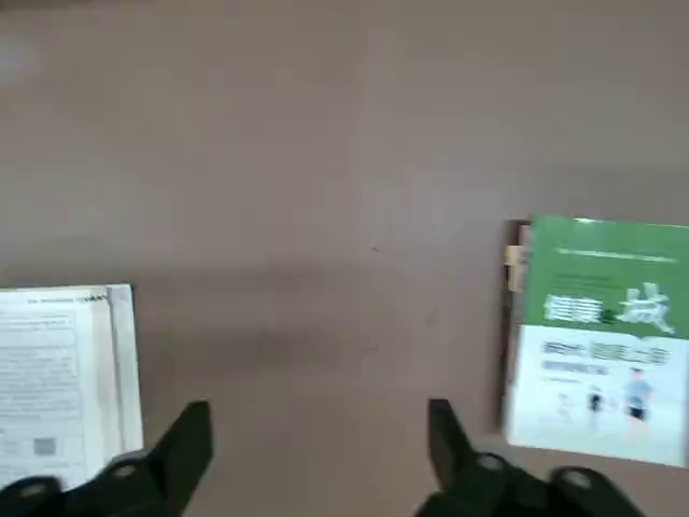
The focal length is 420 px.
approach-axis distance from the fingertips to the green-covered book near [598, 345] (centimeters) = 25.9
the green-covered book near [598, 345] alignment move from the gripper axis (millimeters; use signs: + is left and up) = [-263, -62]
